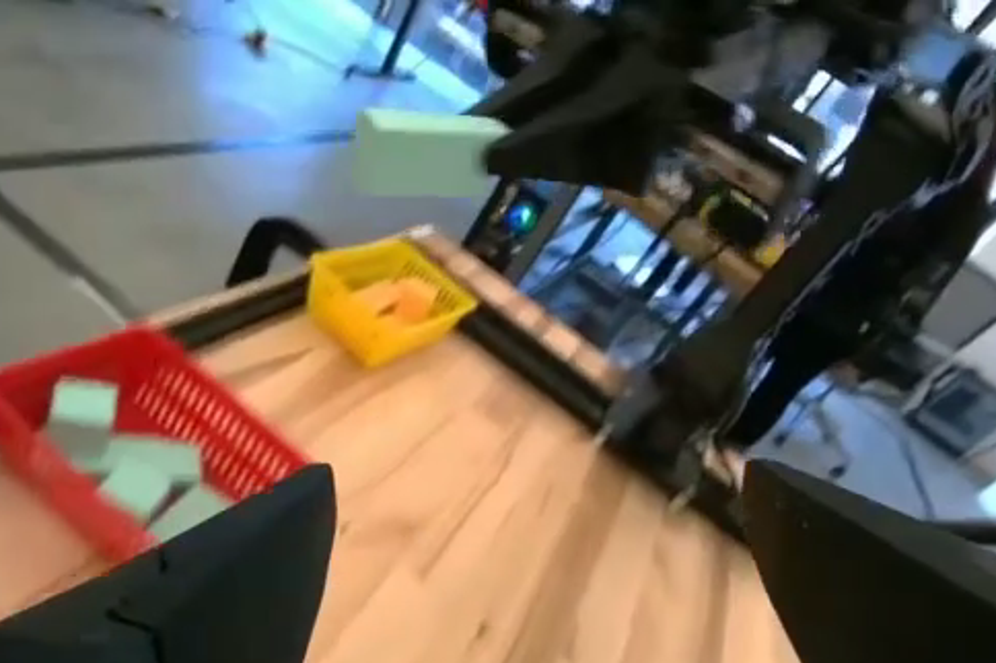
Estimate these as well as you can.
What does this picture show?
It shows a black robot arm holding a pale green block above a wooden table with a red basket and a yellow basket on it.
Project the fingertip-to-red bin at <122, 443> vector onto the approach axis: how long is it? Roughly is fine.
10 in
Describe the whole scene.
A wooden tabletop holds a red basket with pale green blocks in it and a yellow basket with orange items inside. A black robot arm reaches over the table, holding a pale green block in its gripper. Behind the table are a grey floor and a cluttered workspace with equipment.
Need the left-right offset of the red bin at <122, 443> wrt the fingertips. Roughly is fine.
Left: 9 in
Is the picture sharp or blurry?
It is blurry overall.
